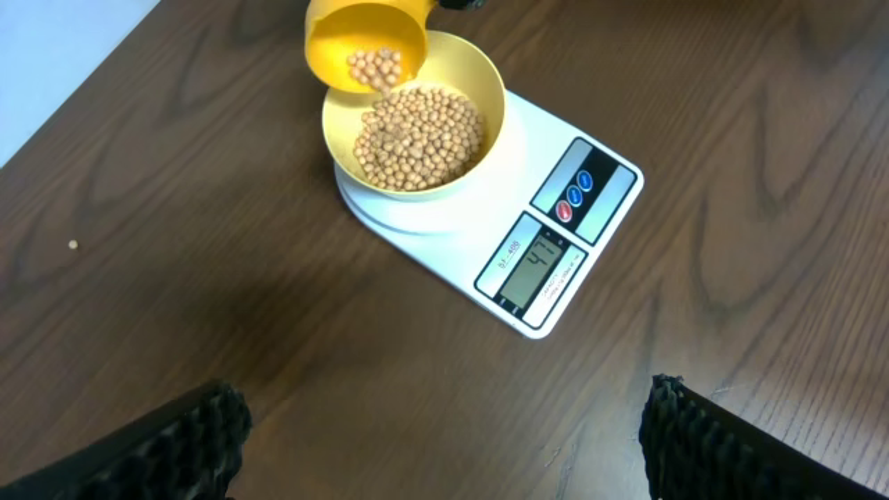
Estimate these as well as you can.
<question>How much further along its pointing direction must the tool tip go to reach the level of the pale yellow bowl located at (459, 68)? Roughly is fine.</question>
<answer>About 27 centimetres, forward only.</answer>
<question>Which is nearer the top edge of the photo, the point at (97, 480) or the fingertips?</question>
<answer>The fingertips are closer to the top edge than the point at (97, 480).</answer>
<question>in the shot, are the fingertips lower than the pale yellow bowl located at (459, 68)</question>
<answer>Yep.</answer>
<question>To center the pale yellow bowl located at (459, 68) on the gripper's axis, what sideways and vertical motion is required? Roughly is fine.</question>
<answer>It's 1 centimetre to the right and 5 centimetres up in the gripper's frame.</answer>
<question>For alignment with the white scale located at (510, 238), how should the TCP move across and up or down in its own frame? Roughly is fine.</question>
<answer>To center the white scale located at (510, 238) on the tool axis, the gripper moves 4 centimetres right and 6 centimetres down.</answer>
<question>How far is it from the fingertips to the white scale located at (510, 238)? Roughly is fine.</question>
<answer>I estimate 23 centimetres.</answer>
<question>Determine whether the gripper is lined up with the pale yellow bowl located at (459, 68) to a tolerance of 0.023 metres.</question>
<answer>Nope</answer>
